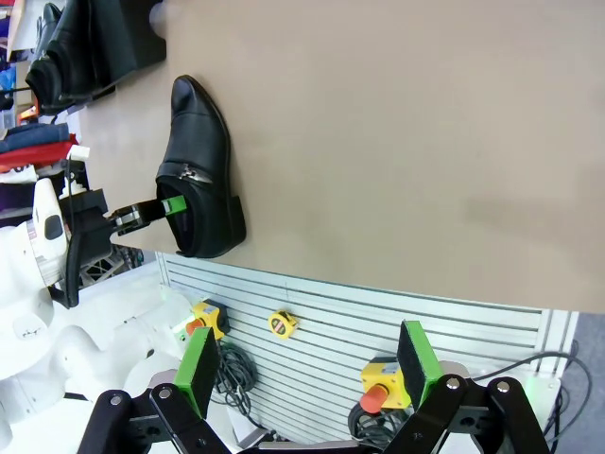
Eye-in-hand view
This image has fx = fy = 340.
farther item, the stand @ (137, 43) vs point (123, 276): point (123, 276)
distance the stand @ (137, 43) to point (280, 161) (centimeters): 33.0
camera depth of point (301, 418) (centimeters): 80.9
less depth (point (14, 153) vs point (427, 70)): point (427, 70)
